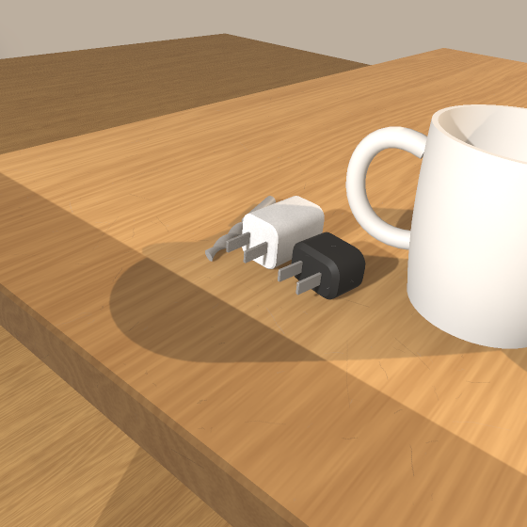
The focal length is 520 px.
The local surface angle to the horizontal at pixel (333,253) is 1 degree.
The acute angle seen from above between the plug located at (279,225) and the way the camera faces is 43 degrees.
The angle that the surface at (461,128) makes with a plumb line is 0 degrees.
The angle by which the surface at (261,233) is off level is 90 degrees.
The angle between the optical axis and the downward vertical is 58 degrees.
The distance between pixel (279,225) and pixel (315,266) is 29 millimetres.
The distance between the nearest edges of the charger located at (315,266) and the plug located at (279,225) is 6 millimetres.
